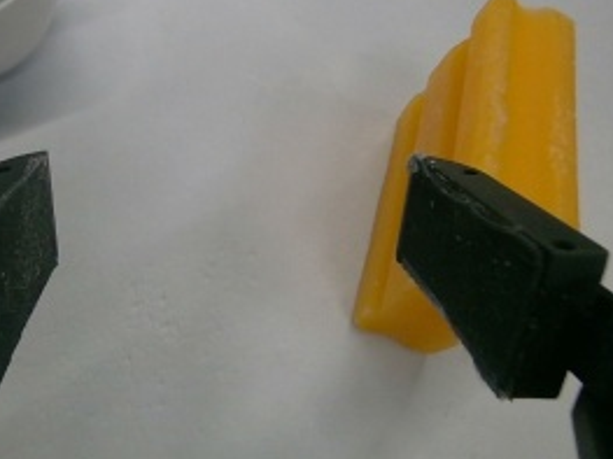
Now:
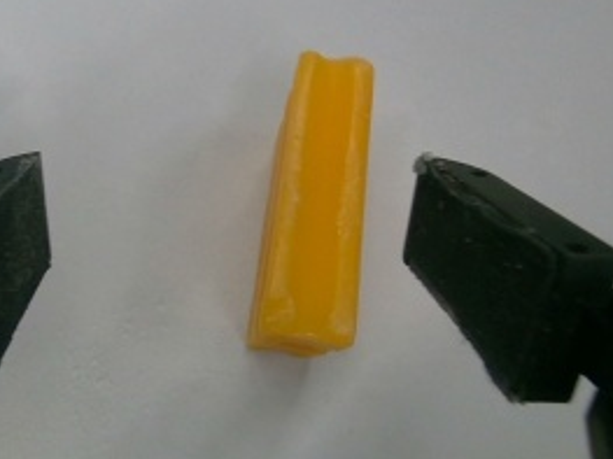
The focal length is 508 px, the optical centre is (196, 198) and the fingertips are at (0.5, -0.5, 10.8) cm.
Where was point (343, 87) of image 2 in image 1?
[543, 35]
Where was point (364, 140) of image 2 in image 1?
[569, 89]
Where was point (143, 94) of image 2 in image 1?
[258, 42]
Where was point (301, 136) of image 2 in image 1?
[502, 76]
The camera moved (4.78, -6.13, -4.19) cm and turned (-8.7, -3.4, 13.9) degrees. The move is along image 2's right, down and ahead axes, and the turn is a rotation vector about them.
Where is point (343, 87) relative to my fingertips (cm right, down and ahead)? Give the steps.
In image 1: (543, 35)
Lens distortion: small
With the camera's turn undone = (543, 35) rotated by (8.7, 3.4, -13.9) degrees = (553, -159)
Parallax in y = -159 − 87 = -246 px
Pixels from centre = -159 − 198 = -357 px
Depth = (focal length × move down − pixels from centre × move ahead) ÷ parallax = (508 × (-6.13) − (-357) × (-4.19)) ÷ (-246) = (-3114.04 − 1495.83) ÷ (-246) = -4609.87 ÷ (-246) = 18.7 cm
Right of the camera = (x − centre x) × depth ÷ focal length = (343 − 196) × 18.7 ÷ 508 = 5.4 cm
Down from the camera = (y − centre y) × depth ÷ focal length = (87 − 198) × 18.7 ÷ 508 = -4.1 cm
From the fingertips = (right, down, depth) − fingertips = (5.4, -4.1, 18.7) − (0.5, -0.5, 10.8) = (4.9, -3.6, 7.9) cm
Between the fingers? no
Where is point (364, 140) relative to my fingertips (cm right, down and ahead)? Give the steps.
In image 1: (569, 89)
Lens distortion: small
With the camera's turn undone = (569, 89) rotated by (8.7, 3.4, -13.9) degrees = (591, -104)
Parallax in y = -104 − 140 = -244 px
Pixels from centre = -104 − 198 = -302 px
Depth = (focal length × move down − pixels from centre × move ahead) ÷ parallax = (508 × (-6.13) − (-302) × (-4.19)) ÷ (-244) = (-3114.04 − 1265.38) ÷ (-244) = -4379.42 ÷ (-244) = 17.9 cm
Right of the camera = (x − centre x) × depth ÷ focal length = (364 − 196) × 17.9 ÷ 508 = 5.9 cm
Down from the camera = (y − centre y) × depth ÷ focal length = (140 − 198) × 17.9 ÷ 508 = -2.0 cm
From the fingertips = (right, down, depth) − fingertips = (5.9, -2.0, 17.9) − (0.5, -0.5, 10.8) = (5.4, -1.5, 7.1) cm
Between the fingers? no
